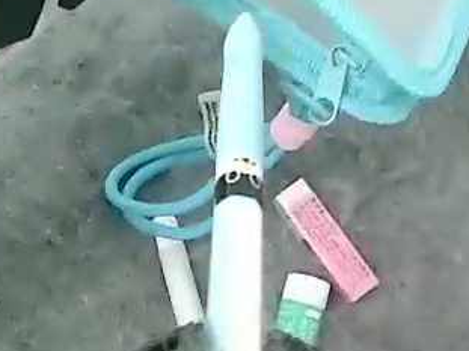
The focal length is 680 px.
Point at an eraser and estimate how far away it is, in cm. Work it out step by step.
Position in the image: (327, 240)
Opposite edges: (287, 188), (366, 293)
Size in pixels = √((366 - 287)² + (293 - 188)²) = 131 px
Real size ≈ 6.0 cm
Distance = focal length × real size / size in pixels = 680 × 6.0 / 131 = 31.1 cm
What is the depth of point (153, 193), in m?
0.311
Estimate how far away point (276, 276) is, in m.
0.313
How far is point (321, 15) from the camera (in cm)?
21.3
